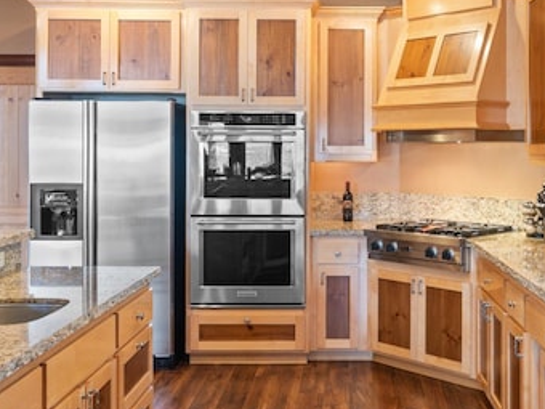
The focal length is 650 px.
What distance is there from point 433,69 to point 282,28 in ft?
3.42

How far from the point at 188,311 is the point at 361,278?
1.14 m

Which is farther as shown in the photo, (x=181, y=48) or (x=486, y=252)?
(x=181, y=48)

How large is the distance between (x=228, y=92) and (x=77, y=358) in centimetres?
248

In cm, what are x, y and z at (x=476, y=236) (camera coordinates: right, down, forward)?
(120, 19, 373)

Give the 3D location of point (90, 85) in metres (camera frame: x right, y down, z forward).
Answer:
(-1.19, -0.79, 4.48)

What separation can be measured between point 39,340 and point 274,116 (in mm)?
2588

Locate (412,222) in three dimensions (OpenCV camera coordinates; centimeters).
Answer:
(96, 12, 439)

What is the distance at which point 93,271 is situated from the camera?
9.61ft

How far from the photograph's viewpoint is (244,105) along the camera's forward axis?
4.31 metres

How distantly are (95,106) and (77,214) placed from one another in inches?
27.2

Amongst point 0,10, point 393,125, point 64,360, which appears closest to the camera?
point 64,360

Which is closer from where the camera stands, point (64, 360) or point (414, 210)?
point (64, 360)

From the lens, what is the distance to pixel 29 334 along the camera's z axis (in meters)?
1.98

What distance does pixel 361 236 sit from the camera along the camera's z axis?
426 cm

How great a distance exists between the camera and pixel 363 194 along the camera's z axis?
15.9 ft

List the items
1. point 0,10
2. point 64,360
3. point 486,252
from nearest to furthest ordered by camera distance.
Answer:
point 64,360
point 486,252
point 0,10

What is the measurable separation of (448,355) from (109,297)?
2189 mm

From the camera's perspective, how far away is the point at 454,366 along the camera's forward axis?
3.79m

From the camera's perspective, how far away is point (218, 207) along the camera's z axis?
4.32 m

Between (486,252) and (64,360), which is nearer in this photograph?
(64,360)

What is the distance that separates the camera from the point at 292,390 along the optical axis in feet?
12.8

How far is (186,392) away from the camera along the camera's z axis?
156 inches
